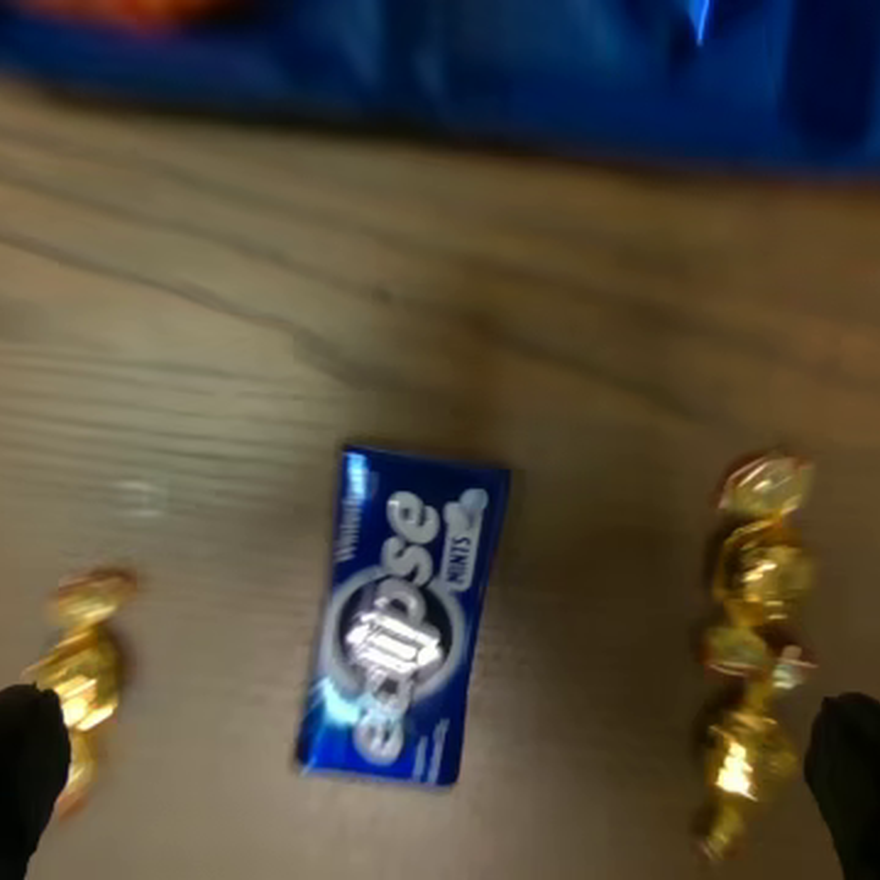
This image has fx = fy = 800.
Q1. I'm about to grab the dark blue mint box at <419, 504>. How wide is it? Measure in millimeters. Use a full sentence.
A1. A grasp on the dark blue mint box at <419, 504> requires a jaw opening of about 33 mm.

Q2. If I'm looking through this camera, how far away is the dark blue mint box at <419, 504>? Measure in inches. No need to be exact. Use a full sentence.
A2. In camera coordinates, the dark blue mint box at <419, 504> has a depth of 7 in.

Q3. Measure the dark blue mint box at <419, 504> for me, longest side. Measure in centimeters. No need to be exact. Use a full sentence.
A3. The span of the dark blue mint box at <419, 504> along its longest direction is 7 cm.

